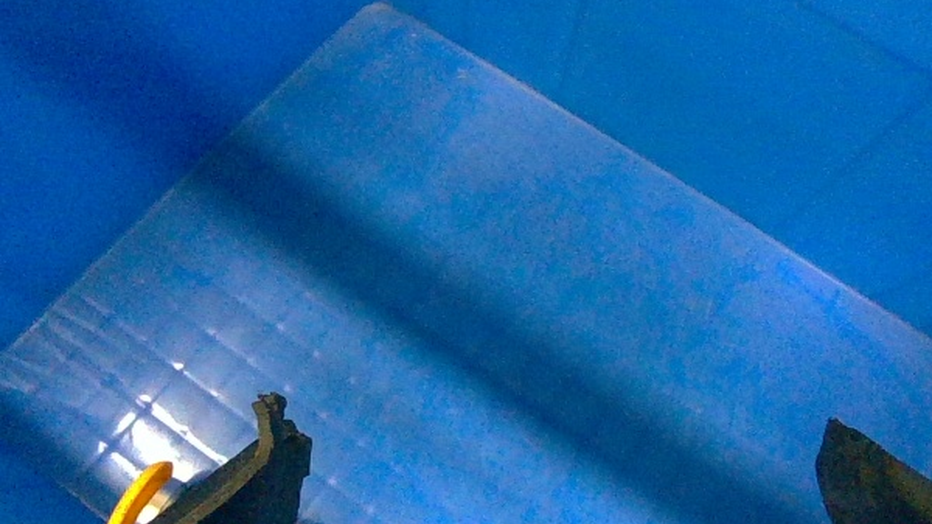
Which way is the yellow-capped push button, left or right of the gripper jaws?
left

Give the vertical distance between the gripper's pointing direction and the yellow-capped push button in the hand-mounted camera view.
4.1 inches down

Depth estimate for the yellow-capped push button, please.
8.9 inches

